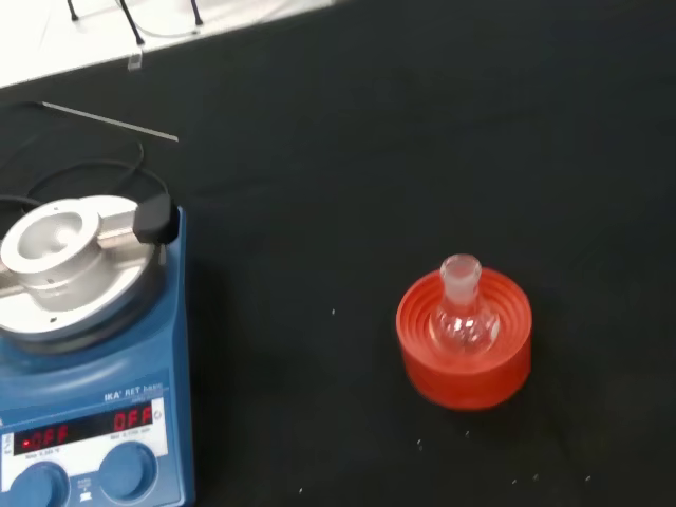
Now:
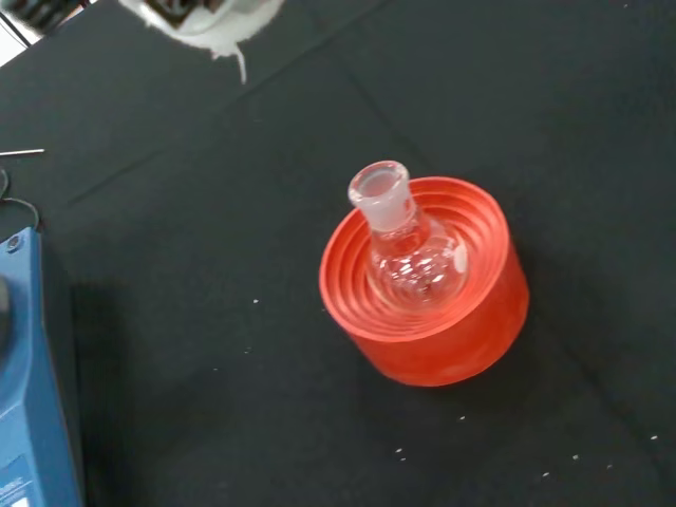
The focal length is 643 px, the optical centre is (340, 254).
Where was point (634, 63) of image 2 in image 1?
[644, 232]
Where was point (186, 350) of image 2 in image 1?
[274, 331]
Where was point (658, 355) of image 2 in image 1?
[602, 431]
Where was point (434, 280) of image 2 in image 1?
[472, 338]
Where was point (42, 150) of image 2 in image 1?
[176, 139]
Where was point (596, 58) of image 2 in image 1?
[619, 219]
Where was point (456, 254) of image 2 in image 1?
[493, 327]
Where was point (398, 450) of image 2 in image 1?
[417, 442]
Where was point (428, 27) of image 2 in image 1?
[506, 151]
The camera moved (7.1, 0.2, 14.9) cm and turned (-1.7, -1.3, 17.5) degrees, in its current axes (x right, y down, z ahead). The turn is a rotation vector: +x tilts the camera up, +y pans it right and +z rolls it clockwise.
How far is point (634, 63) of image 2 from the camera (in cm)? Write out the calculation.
Match in image 1: (644, 232)
Lens distortion: small
Without the rotation = (644, 232) rotated by (1.7, 1.3, -17.5) degrees = (639, 119)
Disparity in y = 119 - 63 = 56 px
Pixels from centre = 119 - 254 = -135 px
Depth = (focal length · move down - pixels from centre · move ahead) / disparity = (643 · 0.2 - (-135) · 14.9) / 56 = (128.6 - (-2011.5)) / 56 = 2140.1 / 56 = 38.2 cm
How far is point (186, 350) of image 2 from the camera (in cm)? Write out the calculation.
Match in image 1: (274, 331)
Lens distortion: small
Without the rotation = (274, 331) rotated by (1.7, 1.3, -17.5) degrees = (312, 326)
Disparity in x = 312 - 186 = 126 px
Pixels from centre = 312 - 340 = -28 px
Depth = (focal length · move right - pixels from centre · move ahead) / disparity = (643 · 7.1 - (-28) · 14.9) / 126 = (4565.3 - (-417.2)) / 126 = 4982.5 / 126 = 39.5 cm
